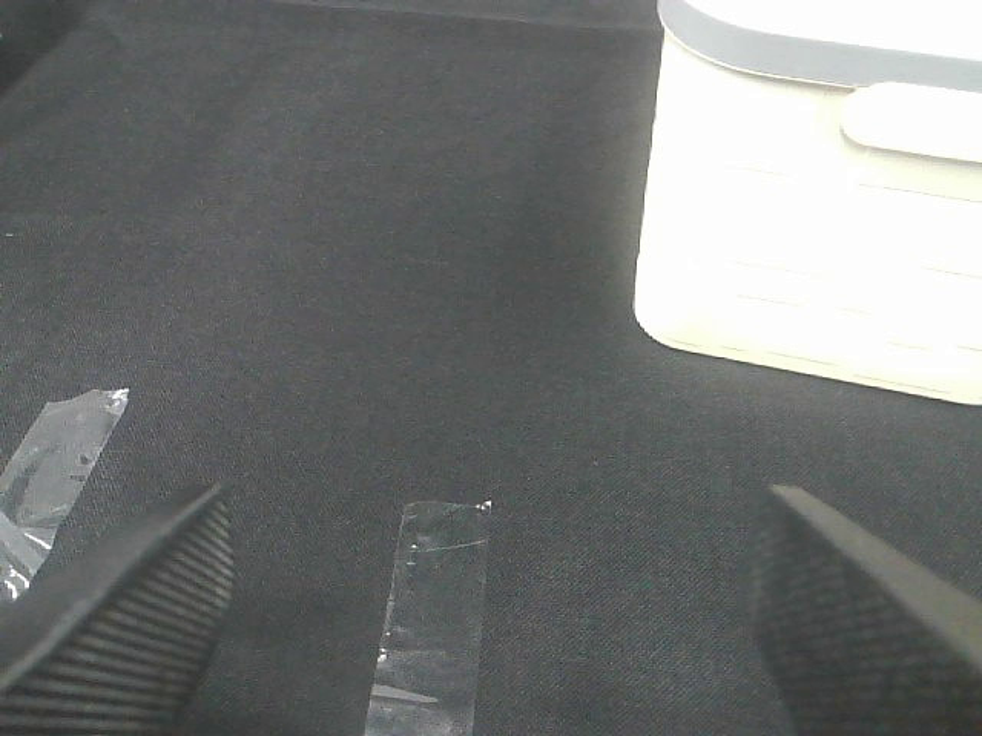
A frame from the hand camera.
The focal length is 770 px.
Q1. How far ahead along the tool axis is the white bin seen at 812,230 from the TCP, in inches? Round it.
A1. 9

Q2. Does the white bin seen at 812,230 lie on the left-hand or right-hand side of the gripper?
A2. right

